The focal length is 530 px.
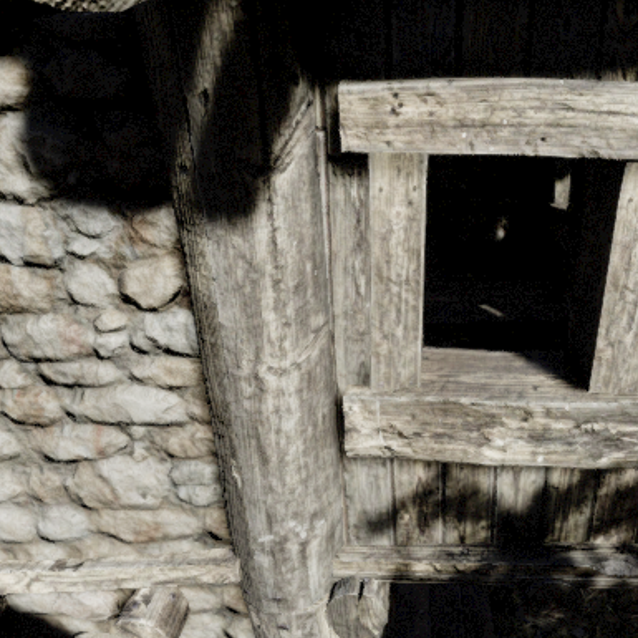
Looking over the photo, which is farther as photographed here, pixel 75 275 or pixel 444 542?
pixel 444 542

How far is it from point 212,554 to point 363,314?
1418mm

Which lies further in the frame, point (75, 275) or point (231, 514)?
point (231, 514)

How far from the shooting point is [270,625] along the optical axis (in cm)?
264

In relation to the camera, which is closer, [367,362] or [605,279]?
[605,279]

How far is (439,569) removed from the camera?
251 cm

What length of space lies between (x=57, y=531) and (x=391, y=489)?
165cm

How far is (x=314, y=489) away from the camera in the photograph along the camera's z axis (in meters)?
2.38

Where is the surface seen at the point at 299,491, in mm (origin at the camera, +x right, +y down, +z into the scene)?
(-74, 759, 2339)

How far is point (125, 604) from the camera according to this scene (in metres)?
2.91

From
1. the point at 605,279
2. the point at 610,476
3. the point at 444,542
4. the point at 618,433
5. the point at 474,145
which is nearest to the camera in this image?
the point at 474,145

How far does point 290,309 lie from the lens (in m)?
2.03

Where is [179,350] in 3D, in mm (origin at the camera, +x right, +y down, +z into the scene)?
(-552, 135, 2300)

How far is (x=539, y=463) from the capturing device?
7.26ft

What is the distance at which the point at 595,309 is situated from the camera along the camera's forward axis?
6.69 ft

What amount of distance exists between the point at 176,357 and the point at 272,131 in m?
1.02

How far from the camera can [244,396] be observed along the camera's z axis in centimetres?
215

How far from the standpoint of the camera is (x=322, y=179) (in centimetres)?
207

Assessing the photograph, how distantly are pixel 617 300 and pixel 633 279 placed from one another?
102mm

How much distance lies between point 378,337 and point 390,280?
0.86 ft

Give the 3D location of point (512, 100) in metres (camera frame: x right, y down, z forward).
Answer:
(0.65, -0.73, 1.72)

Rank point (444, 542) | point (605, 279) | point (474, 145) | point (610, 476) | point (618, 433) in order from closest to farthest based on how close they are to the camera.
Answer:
point (474, 145)
point (605, 279)
point (618, 433)
point (610, 476)
point (444, 542)

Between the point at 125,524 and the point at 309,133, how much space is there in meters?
2.04
